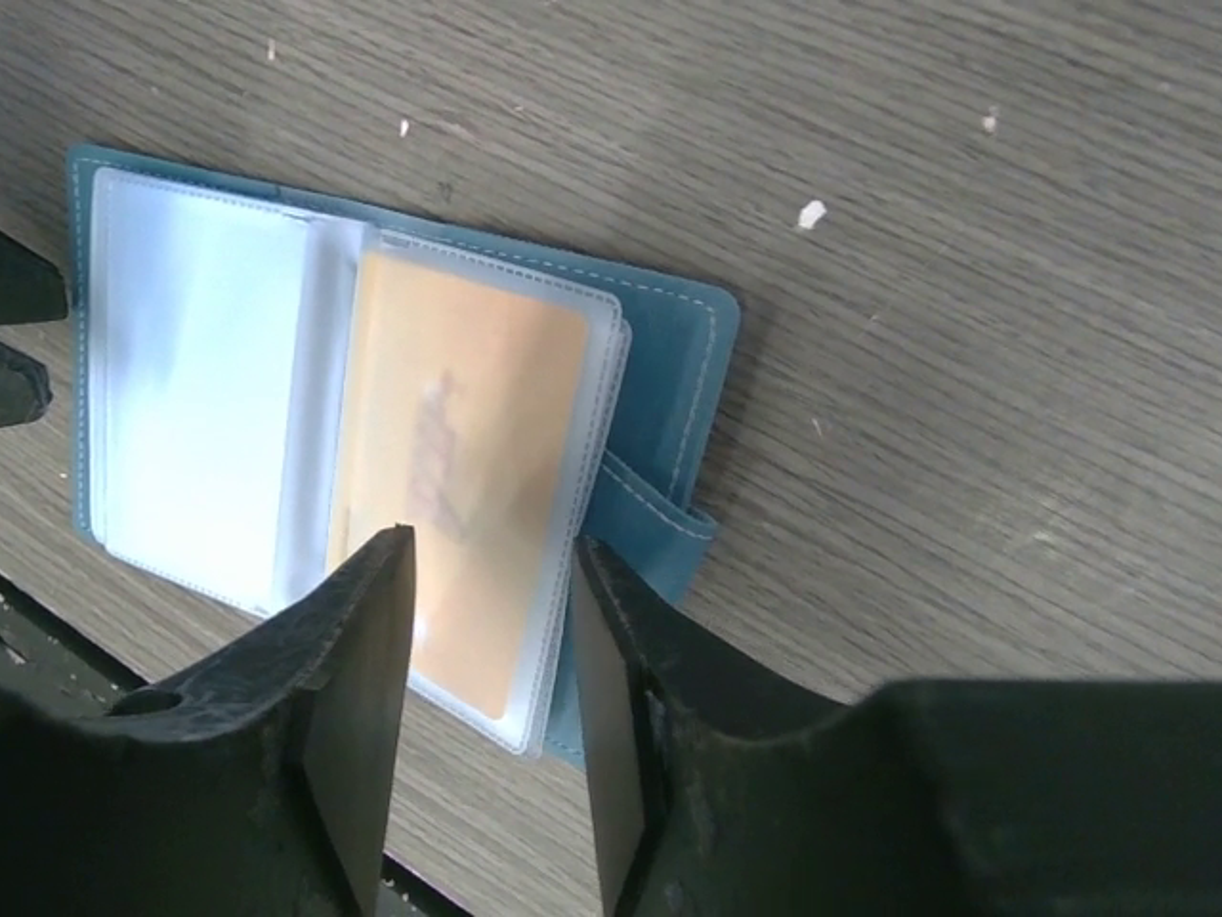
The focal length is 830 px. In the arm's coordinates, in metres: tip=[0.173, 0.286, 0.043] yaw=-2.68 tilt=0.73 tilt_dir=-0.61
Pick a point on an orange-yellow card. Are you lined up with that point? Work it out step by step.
Orange-yellow card: pixel (470, 440)
Spot straight below the gripper: (507, 536)
Offset right in the image ≈ -0.008 m
Offset up in the image ≈ 0.017 m
Image right, in the arm's axes = (cos(yaw), sin(yaw)) = (cos(-2.68), sin(-2.68)) = (-0.895, -0.445)
Image up, in the arm's axes = (-sin(yaw), cos(yaw)) = (0.445, -0.895)
Move = offset right × image right + offset up × image up = -0.008 × (-0.895, -0.445) + 0.017 × (0.445, -0.895) = (0.015, -0.012) m
New position = tip + move = (0.173, 0.286) + (0.015, -0.012) = (0.188, 0.274) m
Distance to move = √(0.015² + (-0.012)²) = 0.019 m
Lined up (within 0.02 m)? 0.019 < 0.02, so yes
